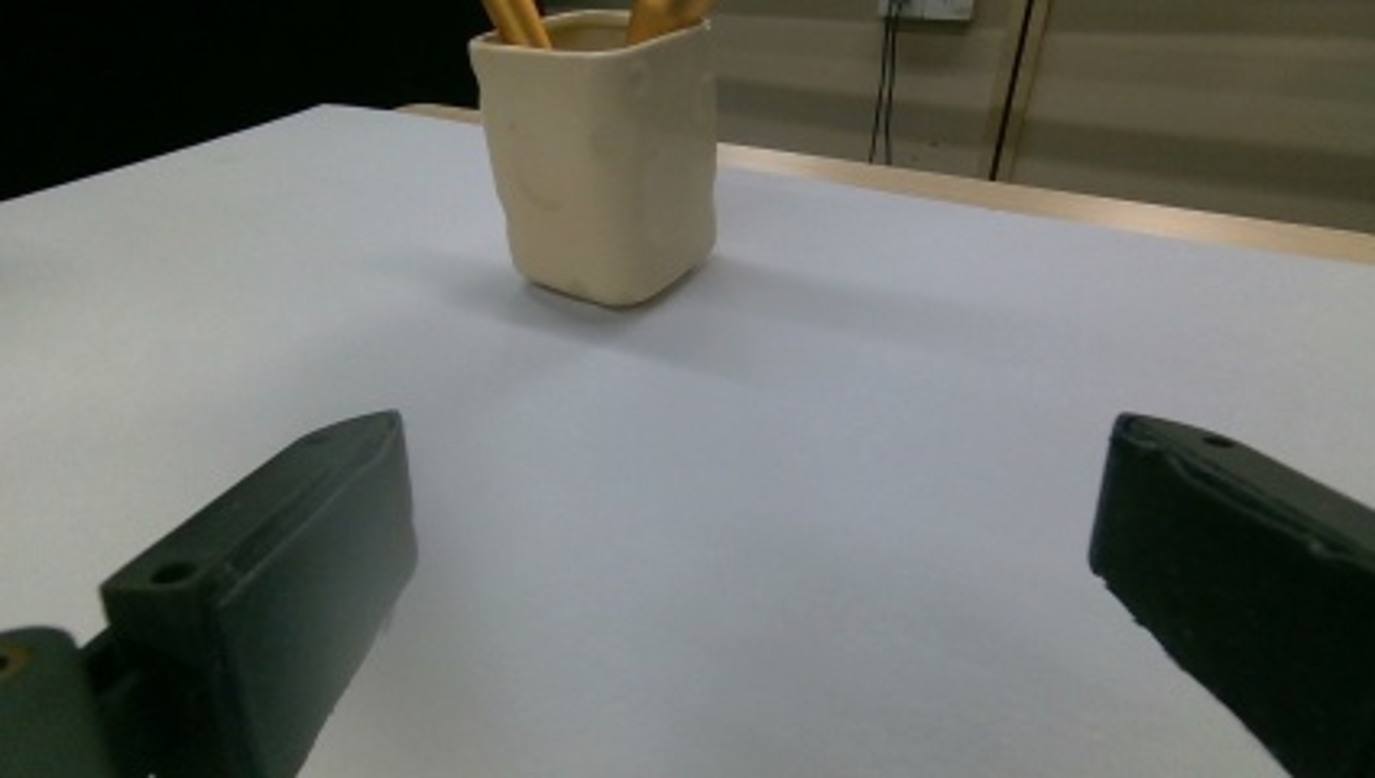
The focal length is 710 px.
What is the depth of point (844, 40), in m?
1.398
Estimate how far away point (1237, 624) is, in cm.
6.9
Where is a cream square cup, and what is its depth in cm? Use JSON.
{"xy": [598, 105], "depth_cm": 25.6}
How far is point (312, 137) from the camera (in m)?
0.562
